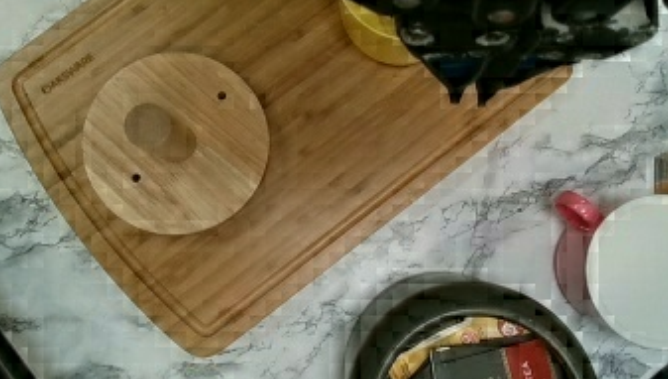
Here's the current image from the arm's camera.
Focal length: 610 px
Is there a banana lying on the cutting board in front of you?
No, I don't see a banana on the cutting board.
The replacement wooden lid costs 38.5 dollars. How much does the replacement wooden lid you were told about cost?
The replacement wooden lid costs 38.5 dollars.
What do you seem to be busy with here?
handling kitchen items on a counter
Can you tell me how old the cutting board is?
I can't tell the cutting board's age from what I see.
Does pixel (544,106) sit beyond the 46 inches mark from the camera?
Nope
